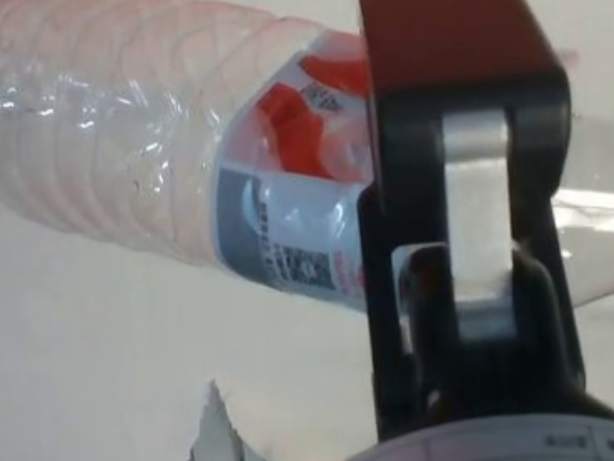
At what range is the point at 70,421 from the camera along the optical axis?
70.8 centimetres

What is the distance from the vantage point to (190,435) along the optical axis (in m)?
0.76

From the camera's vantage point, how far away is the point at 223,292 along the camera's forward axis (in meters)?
0.66

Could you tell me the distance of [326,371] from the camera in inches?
29.87

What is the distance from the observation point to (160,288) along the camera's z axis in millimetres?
641

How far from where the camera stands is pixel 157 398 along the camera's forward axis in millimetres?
720

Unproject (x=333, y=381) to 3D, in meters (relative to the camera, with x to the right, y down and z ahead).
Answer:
(0.020, 0.116, 0.770)

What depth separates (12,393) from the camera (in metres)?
0.67

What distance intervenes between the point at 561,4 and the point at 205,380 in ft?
1.14

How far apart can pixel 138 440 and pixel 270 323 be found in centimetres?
14.5

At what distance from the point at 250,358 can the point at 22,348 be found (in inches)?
6.37

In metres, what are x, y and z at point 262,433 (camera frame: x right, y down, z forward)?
(-0.035, 0.159, 0.786)

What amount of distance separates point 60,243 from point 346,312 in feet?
0.72

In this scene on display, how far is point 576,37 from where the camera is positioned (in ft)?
1.96

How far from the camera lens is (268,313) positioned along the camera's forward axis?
0.69m

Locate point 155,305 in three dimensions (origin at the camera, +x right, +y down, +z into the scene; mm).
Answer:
(-98, 48, 649)
